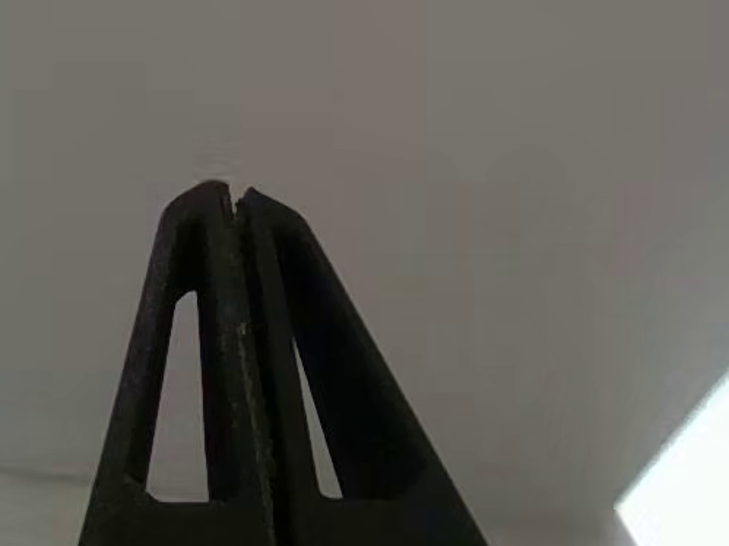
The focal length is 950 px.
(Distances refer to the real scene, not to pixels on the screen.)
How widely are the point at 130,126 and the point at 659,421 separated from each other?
0.463 metres

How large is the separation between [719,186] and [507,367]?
20.0 cm

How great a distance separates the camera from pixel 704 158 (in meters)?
0.564

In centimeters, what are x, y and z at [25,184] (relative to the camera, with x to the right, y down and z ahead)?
(-21.0, -5.4, 56.4)

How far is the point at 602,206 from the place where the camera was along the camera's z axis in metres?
0.591

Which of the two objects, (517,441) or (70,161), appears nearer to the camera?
(70,161)

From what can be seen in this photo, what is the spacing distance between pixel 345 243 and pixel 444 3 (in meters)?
0.182

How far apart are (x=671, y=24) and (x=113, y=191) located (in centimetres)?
31.4

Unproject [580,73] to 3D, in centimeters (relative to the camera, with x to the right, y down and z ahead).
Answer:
(10.5, -10.0, 51.5)

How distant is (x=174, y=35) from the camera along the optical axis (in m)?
0.483

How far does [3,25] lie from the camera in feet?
1.549

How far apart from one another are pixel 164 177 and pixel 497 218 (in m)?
0.199

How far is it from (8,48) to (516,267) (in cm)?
33.8

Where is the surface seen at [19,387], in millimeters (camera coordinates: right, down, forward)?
(-280, 96, 740)

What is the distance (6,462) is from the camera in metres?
0.830

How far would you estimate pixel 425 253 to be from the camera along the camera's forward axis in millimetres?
619

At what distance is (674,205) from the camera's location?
591mm

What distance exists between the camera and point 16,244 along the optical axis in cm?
60.5

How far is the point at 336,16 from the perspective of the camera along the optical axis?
481mm
